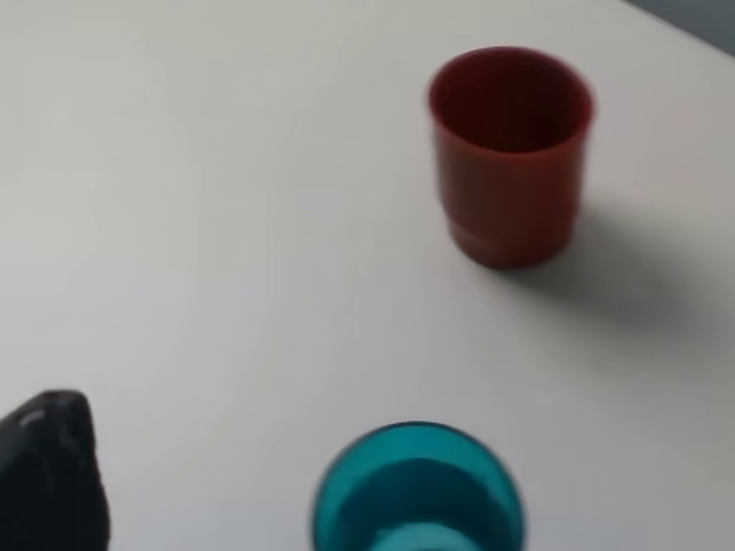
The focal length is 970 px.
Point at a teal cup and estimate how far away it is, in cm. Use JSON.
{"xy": [416, 502], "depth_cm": 36.3}
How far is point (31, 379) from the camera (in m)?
0.457
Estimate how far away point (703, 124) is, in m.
0.591
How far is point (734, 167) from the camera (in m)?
0.565
